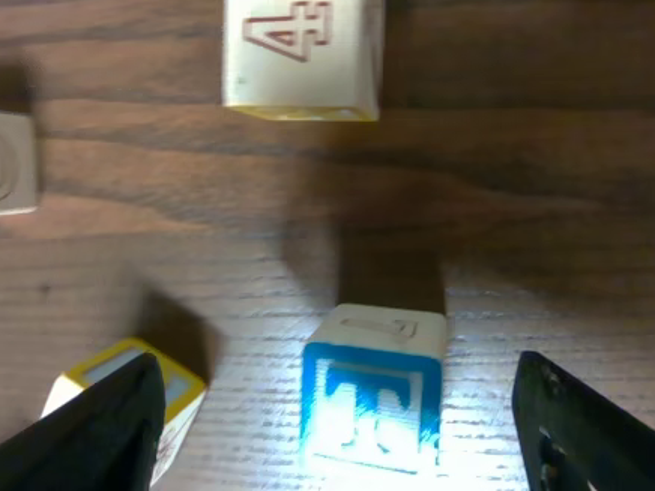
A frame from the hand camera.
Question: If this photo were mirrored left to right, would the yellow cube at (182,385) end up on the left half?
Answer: No

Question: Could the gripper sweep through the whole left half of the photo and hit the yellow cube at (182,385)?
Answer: Yes

